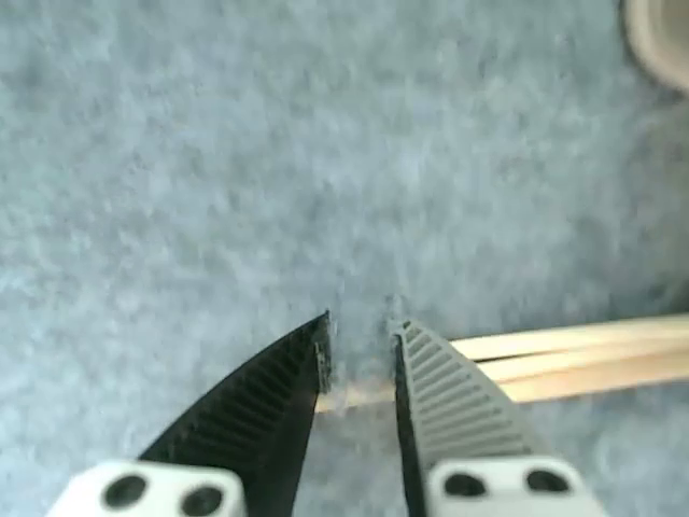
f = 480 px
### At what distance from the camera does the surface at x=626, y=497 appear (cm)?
14.1 centimetres

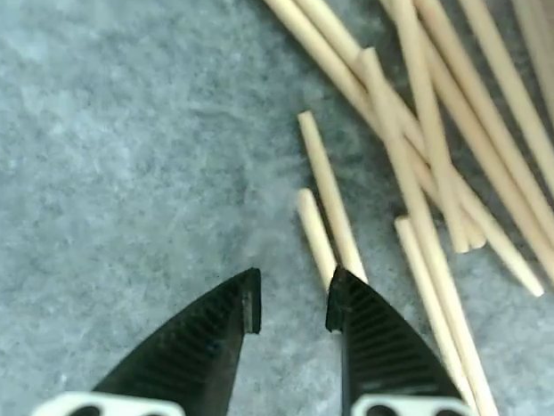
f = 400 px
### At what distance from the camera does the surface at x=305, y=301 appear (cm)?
13.8 centimetres

